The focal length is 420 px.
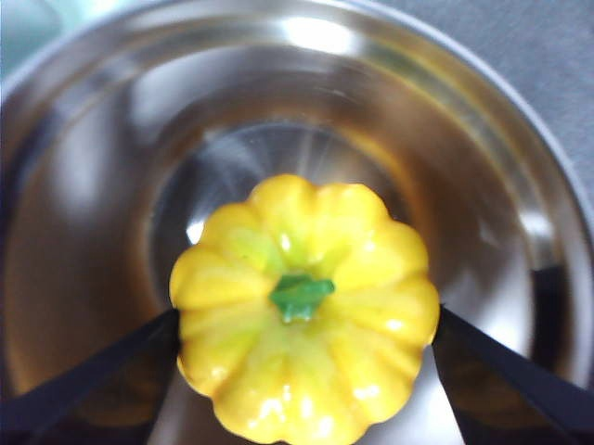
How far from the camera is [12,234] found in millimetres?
114

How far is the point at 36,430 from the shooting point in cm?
6.7

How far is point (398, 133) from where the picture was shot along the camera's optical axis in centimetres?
16.3

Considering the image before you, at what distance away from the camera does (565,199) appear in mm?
143

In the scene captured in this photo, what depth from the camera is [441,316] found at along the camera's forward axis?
0.113 m

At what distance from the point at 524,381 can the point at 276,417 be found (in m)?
0.051

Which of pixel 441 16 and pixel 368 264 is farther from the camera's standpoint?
pixel 441 16

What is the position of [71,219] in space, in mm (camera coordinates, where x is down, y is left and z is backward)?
(-1, 74, -133)

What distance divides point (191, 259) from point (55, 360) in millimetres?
62

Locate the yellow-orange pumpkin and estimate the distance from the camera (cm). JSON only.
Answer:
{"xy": [302, 306], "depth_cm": 9.7}

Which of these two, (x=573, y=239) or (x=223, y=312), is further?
(x=573, y=239)

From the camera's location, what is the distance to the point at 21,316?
12.1 centimetres

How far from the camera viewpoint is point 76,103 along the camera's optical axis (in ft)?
0.376

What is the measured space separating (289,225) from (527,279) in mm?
94

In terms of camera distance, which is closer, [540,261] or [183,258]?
[183,258]

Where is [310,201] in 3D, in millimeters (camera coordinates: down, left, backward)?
(-5, -2, -108)

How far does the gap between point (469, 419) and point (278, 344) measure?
4.8 centimetres

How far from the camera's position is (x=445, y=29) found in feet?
0.725
